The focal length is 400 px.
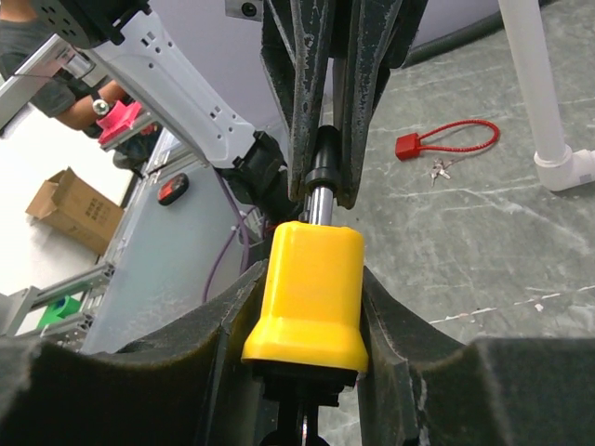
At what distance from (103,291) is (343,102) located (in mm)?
878

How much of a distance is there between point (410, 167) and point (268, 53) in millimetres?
432

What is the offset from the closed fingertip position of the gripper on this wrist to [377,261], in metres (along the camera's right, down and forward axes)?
(0.096, 0.030, 0.348)

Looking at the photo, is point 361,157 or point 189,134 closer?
point 361,157

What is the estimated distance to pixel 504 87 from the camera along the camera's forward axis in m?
0.543

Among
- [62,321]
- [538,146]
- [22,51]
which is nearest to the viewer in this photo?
[538,146]

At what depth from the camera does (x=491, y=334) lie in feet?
1.200

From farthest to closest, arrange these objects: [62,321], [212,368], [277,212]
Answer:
[62,321], [277,212], [212,368]

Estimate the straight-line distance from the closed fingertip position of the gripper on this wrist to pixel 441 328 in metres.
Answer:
0.300

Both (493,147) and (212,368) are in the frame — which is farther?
(493,147)

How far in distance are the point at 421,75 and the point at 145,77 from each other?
0.447m

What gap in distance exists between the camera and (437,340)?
0.077 metres

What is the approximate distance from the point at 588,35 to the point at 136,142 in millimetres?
1419

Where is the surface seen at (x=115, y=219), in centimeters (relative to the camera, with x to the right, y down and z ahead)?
(-126.9, -2.4, 291.9)

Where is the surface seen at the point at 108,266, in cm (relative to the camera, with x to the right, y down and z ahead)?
(-40.3, 9.2, 89.1)

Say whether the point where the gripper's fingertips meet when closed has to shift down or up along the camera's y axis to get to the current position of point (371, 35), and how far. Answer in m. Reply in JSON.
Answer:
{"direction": "up", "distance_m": 0.070}

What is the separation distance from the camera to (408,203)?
52.2cm

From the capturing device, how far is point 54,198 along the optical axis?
8.475 ft

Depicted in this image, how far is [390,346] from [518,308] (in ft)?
1.163

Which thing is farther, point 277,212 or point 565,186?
point 277,212

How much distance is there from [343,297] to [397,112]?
611mm

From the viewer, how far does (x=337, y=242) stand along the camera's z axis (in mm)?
99

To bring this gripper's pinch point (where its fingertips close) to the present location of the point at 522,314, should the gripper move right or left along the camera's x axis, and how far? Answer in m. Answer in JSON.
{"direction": "right", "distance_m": 0.205}

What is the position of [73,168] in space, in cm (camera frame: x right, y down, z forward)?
(-162.8, -39.9, 305.3)

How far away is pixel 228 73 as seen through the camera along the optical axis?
0.808 metres

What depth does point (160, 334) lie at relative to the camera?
0.084 m

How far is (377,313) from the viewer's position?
0.308ft
